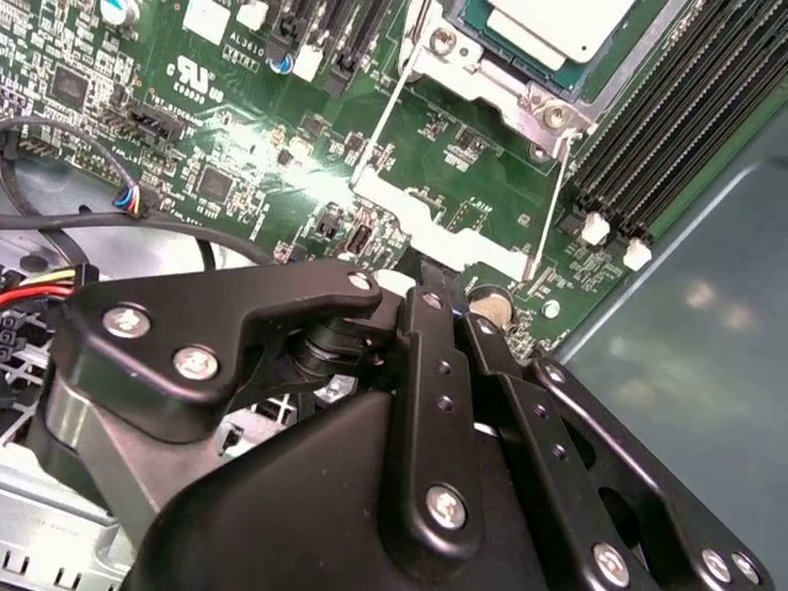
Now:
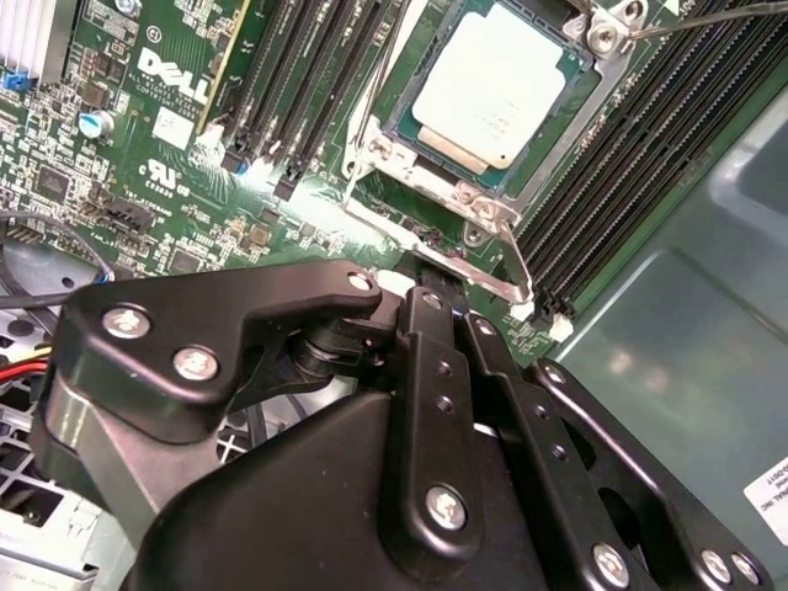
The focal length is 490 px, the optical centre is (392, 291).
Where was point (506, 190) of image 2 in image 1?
[582, 92]
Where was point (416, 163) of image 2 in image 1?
[483, 58]
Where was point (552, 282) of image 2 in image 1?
[628, 202]
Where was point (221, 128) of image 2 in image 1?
[264, 7]
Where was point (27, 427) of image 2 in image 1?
[42, 363]
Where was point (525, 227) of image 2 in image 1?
[600, 137]
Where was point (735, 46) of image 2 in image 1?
out of view
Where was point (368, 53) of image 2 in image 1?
out of view
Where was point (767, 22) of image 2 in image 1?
out of view
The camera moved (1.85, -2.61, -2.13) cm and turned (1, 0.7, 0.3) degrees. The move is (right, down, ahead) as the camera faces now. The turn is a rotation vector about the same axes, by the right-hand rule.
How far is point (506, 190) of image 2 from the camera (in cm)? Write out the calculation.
In image 1: (582, 92)
Lens distortion: small
Without the rotation = (582, 92) rotated by (-1, -0.7, -0.3) degrees = (573, 102)
Shift in y = 102 - 190 = -88 px
Pixels from centre = 102 - 291 = -189 px
Depth = (focal length × move down - pixels from centre × move ahead) / shift = (490 × (-2.61) - (-189) × (-2.13)) / (-88) = (-1278.9 - 402.57) / (-88) = -1681.47 / (-88) = 19.1 cm
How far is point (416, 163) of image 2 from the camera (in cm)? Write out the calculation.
In image 1: (483, 58)
Lens distortion: small
Without the rotation = (483, 58) rotated by (-1, -0.7, -0.3) degrees = (475, 68)
Shift in y = 68 - 163 = -95 px
Pixels from centre = 68 - 291 = -223 px
Depth = (focal length × move down - pixels from centre × move ahead) / shift = (490 × (-2.61) - (-223) × (-2.13)) / (-95) = (-1278.9 - 474.99) / (-95) = -1753.89 / (-95) = 18.5 cm
